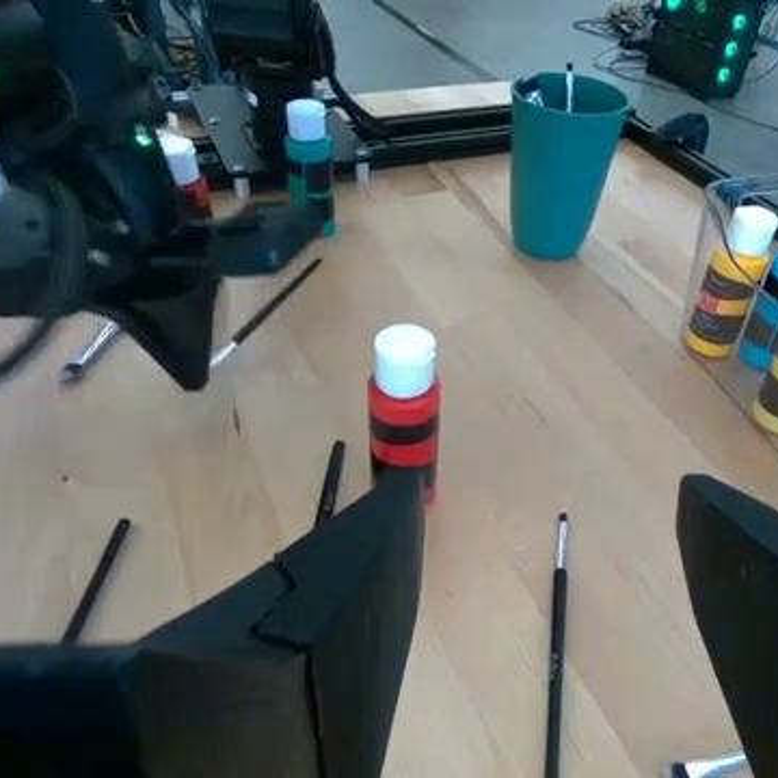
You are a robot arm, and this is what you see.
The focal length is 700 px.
### If you guide a person facing the camera toward the teal cup by clock directions, with 12 straight ahead, is it closer to 9 o'clock or 3 o'clock?
A: 3 o'clock
B: 9 o'clock
B

### If a cloth is pulled across the picture starting from the right edge, which gets covered first: the teal cup or the yellow paint bottle at x=740, y=262?
A: the teal cup
B: the yellow paint bottle
B

